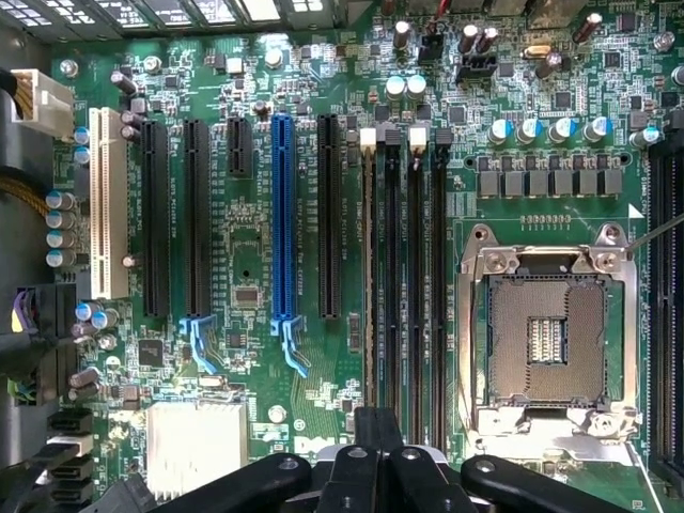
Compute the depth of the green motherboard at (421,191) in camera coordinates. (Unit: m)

around 0.189 m

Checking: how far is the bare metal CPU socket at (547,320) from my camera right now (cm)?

around 18.6 cm

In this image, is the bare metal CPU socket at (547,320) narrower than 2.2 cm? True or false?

false

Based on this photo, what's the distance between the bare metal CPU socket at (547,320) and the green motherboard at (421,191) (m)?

around 0.080 m

